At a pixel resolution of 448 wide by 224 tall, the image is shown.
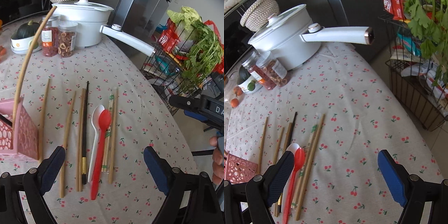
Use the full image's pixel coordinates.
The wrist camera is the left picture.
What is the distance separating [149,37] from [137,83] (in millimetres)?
1212

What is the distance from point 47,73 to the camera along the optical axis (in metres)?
0.270

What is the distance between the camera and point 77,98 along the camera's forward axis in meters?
0.259

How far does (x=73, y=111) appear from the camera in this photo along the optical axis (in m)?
0.240

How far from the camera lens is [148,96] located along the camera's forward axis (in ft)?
1.114

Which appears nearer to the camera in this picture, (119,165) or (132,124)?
(119,165)

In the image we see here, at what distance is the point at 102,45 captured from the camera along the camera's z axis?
428 millimetres

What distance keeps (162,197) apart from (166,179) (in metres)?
0.215

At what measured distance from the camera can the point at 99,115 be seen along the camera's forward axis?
9.52 inches

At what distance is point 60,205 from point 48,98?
236 millimetres

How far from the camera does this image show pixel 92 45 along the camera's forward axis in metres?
0.382

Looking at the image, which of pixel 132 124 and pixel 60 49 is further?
pixel 60 49

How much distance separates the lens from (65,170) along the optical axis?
0.562 feet

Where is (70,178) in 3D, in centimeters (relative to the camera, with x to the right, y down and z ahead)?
(-7.5, 12.1, 16.6)

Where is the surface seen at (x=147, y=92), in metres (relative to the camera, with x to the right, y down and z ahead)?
(0.117, -0.065, 0.350)

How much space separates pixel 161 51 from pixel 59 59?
0.414 meters

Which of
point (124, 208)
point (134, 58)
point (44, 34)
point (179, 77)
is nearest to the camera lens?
point (124, 208)
